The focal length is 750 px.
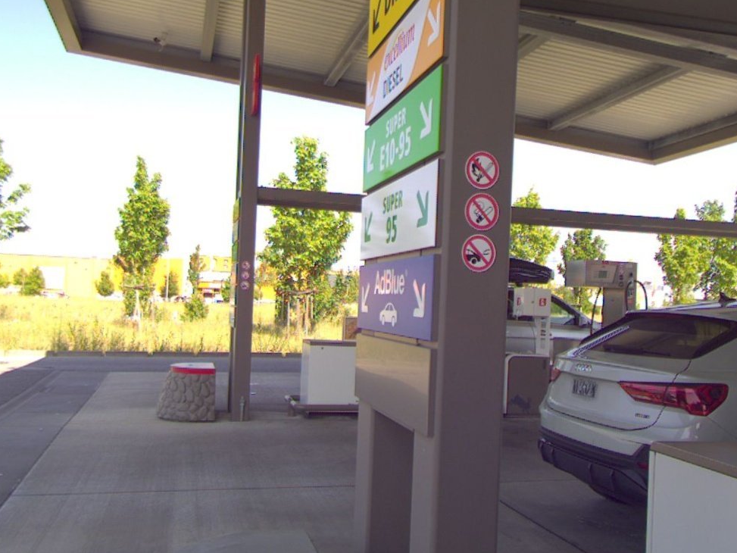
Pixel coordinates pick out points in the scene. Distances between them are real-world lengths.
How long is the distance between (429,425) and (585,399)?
380 cm

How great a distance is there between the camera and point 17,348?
56.2 ft

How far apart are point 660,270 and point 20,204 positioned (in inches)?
929

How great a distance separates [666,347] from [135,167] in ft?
71.2

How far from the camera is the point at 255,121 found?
8975 millimetres

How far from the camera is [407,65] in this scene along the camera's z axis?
229cm

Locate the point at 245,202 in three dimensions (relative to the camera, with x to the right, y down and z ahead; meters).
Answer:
(-1.48, -0.84, 8.83)

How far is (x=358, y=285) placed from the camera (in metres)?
2.71

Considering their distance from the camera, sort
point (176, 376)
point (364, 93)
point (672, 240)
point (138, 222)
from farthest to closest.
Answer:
point (672, 240) → point (138, 222) → point (176, 376) → point (364, 93)

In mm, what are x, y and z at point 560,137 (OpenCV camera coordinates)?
(4088, -2857, 16299)

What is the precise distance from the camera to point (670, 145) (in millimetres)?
16022

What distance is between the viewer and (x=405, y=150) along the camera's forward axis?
2.26 m

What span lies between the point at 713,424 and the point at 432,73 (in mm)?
3019

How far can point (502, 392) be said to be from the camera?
32.3ft

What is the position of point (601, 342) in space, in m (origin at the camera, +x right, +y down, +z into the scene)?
(1.49, 0.41, 4.88)

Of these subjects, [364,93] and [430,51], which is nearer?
[430,51]

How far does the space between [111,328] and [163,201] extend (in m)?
4.53

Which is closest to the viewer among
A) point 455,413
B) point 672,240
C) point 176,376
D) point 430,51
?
point 430,51

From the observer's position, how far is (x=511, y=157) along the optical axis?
6.96ft

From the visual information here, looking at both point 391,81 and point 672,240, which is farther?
point 672,240

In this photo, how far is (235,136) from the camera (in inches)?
373

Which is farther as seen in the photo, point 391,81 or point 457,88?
point 391,81

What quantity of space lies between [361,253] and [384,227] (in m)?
0.40
